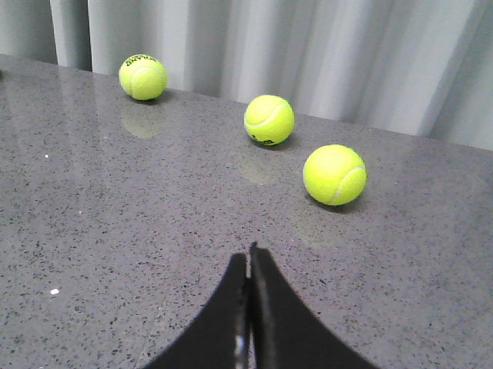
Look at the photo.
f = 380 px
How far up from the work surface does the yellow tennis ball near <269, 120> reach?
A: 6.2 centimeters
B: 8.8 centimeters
A
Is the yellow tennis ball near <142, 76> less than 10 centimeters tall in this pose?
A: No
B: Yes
B
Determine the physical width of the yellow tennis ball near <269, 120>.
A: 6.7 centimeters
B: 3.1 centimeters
A
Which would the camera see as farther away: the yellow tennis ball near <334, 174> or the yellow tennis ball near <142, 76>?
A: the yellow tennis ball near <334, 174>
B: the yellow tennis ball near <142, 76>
B
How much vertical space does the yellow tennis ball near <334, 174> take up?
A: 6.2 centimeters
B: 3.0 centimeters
A
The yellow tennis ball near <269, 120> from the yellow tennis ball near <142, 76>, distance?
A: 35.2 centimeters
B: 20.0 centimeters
B
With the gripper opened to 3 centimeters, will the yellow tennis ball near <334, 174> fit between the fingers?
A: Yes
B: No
B
